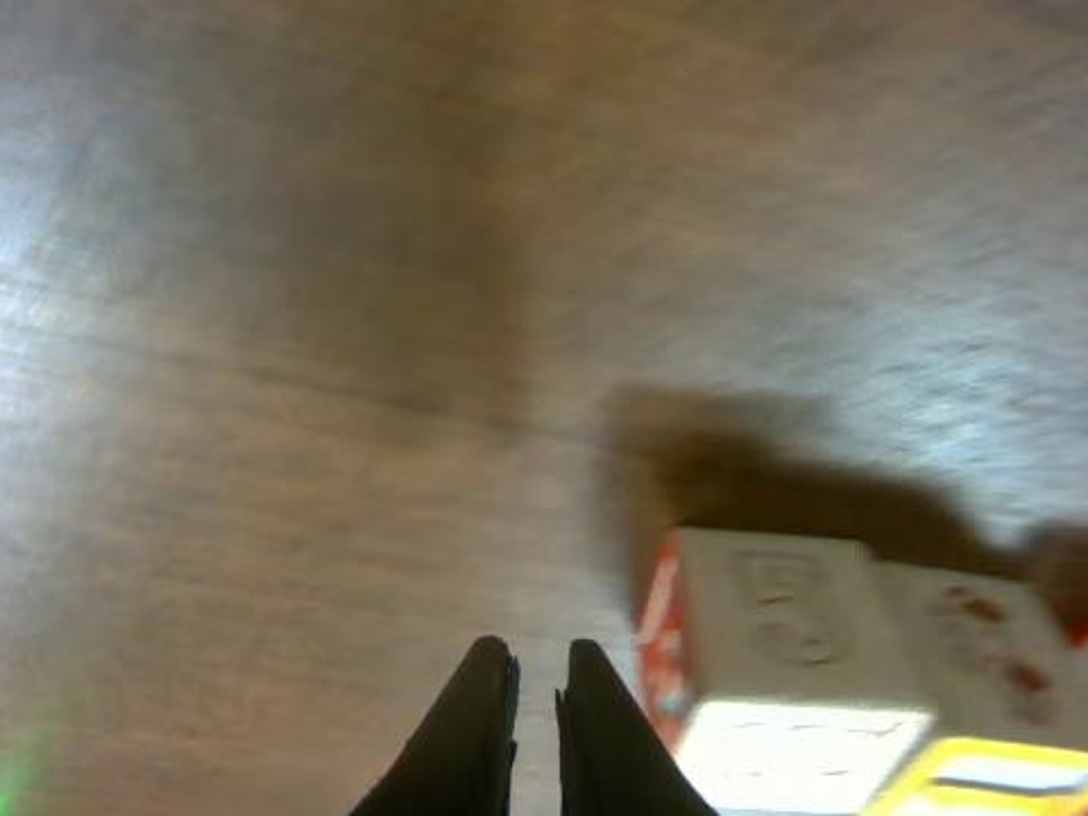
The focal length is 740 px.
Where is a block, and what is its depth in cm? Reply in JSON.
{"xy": [789, 703], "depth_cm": 8.8}
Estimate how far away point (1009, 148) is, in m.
0.08
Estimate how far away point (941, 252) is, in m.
0.09
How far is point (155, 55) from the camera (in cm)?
7.6
